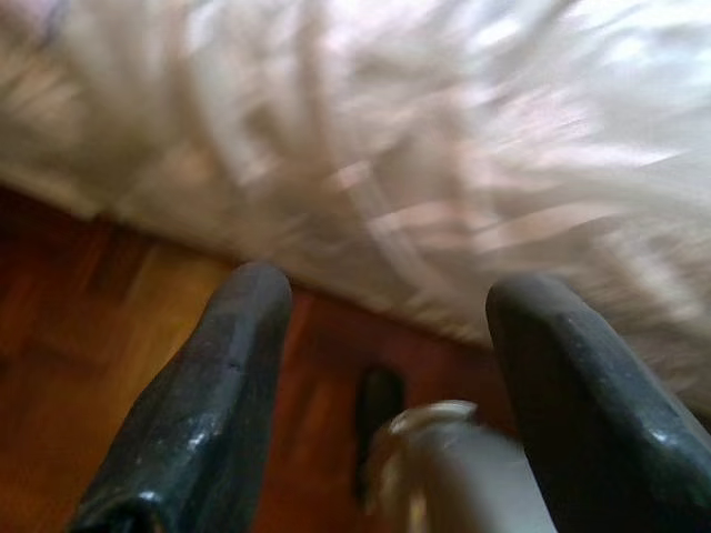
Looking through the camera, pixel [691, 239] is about 29.6 cm away.
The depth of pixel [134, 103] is 30.0 cm.
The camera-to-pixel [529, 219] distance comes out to 29.9 cm.
